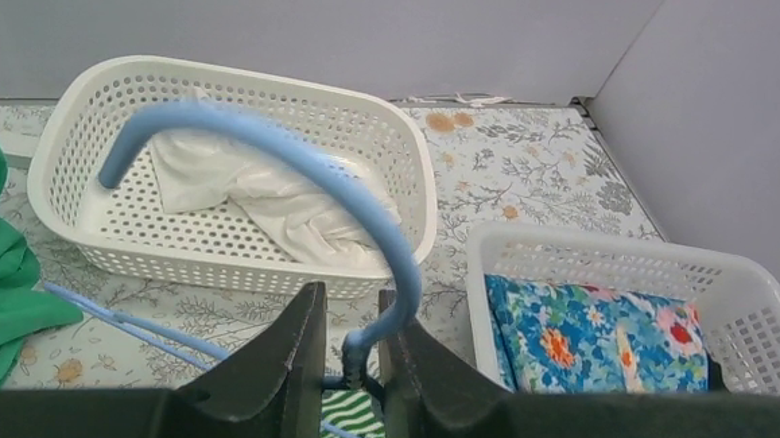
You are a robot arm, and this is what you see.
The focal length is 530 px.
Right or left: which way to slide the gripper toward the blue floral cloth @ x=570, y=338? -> right
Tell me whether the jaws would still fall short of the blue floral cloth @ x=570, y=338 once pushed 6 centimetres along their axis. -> Yes
